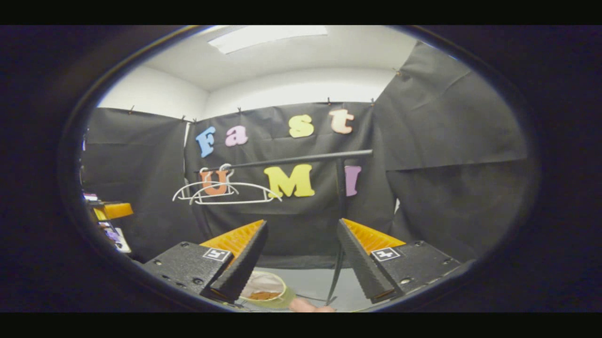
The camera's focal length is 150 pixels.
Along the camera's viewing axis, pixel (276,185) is 113 centimeters out.
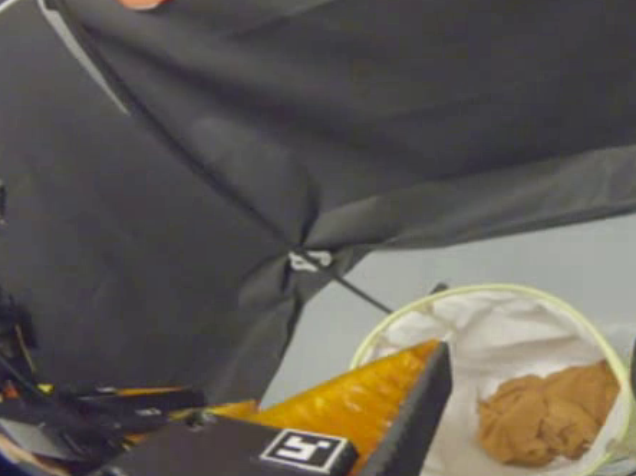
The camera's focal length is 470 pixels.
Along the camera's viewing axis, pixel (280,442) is 9 centimeters out.
